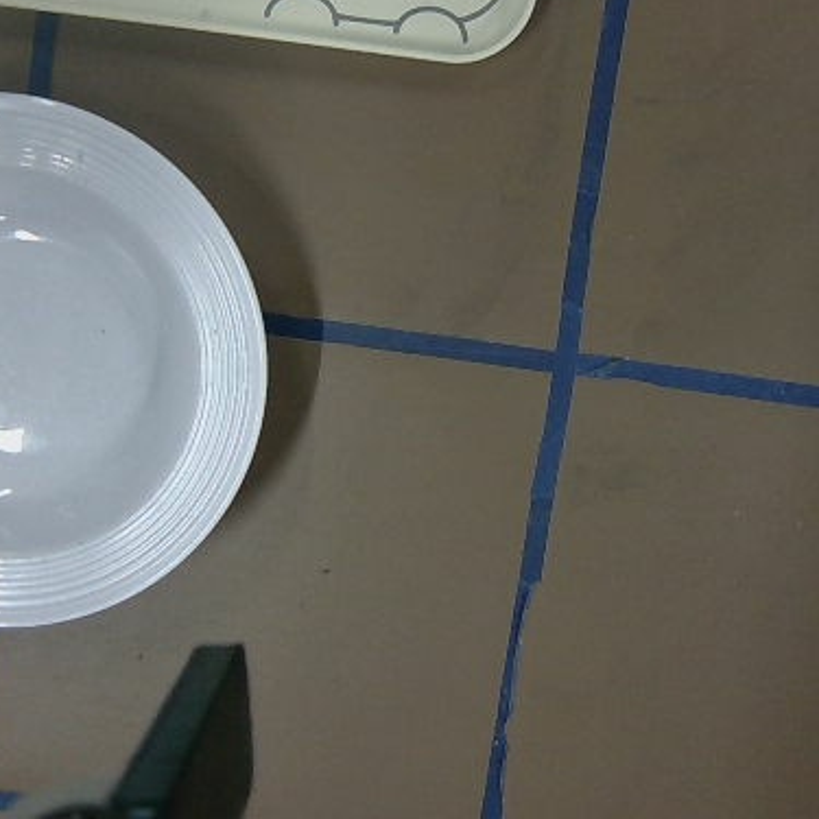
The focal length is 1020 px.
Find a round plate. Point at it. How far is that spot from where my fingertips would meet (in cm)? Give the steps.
Where the fingertips would meet: at (550, 660), depth ~ 16.0 cm
Round plate: at (3, 357), depth ~ 44.7 cm
Ahead = object depth - fingertip depth = 44.7 - 16.0 = 28.7 cm
Right of the fingertips ~ -22.0 cm
Down from the fingertips ~ -3.0 cm
Distance = sqrt(ahead**2 + right**2 + down**2) = sqrt(28.7**2 + (-22.0)**2 + (-3.0)**2) = 36.3 cm
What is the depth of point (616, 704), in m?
0.47
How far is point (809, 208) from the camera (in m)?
0.45
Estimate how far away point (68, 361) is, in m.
0.45
